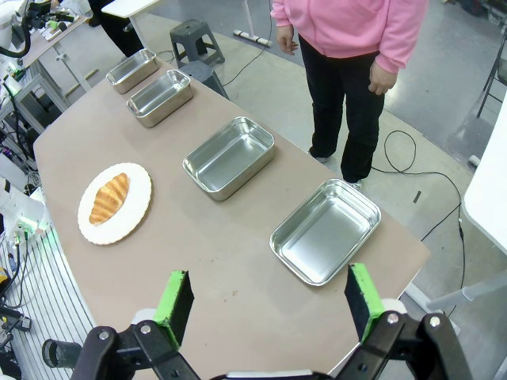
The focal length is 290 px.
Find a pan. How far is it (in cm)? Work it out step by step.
Pixel: (295, 253)
Opposite edges: (300, 205), (352, 257)
Span in the image = sqrt((352 - 300)**2 + (257 - 205)**2) = 74 px
Physical span ~ 13.0 cm
Distance from the camera = focal length * physical span / span in the image = 290 * 13.0 / 74 = 50.9 cm
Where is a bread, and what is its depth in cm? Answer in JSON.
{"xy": [109, 199], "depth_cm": 62.3}
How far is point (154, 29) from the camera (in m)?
2.997
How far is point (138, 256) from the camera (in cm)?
57.4
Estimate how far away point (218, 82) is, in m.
1.643
